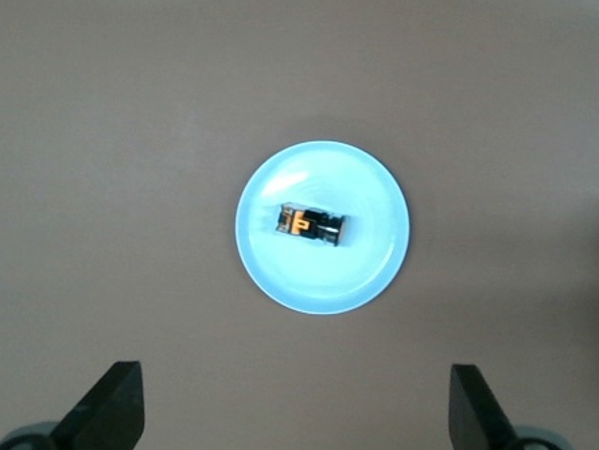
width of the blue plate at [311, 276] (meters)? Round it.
0.19
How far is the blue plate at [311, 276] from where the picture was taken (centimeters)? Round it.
57
